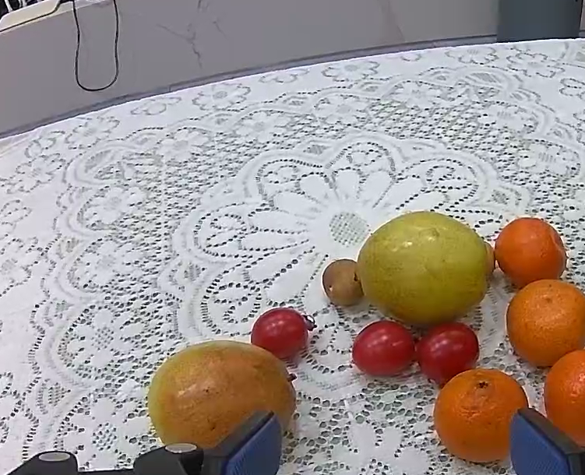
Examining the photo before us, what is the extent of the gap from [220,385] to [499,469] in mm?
136

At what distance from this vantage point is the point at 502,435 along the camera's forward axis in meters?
0.233

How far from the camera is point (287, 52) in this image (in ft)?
5.358

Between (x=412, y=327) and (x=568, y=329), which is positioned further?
(x=412, y=327)

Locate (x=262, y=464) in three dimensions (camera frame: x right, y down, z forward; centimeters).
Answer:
(-0.8, 5.1, 12.4)

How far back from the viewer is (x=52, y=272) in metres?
0.409

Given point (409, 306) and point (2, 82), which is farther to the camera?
point (2, 82)

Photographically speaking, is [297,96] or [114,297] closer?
[114,297]

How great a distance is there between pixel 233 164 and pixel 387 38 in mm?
1317

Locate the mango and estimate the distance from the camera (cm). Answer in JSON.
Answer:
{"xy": [216, 395], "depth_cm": 24.1}

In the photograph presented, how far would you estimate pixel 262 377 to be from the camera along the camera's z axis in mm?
252

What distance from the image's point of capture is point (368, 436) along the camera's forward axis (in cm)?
27.2

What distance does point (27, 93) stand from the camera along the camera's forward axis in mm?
1556

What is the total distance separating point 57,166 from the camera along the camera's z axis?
53.5 cm

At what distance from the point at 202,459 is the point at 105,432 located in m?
0.216

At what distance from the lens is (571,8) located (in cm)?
140.7

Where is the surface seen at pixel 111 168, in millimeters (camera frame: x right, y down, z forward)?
(-166, -63, 509)

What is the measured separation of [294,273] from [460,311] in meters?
0.117
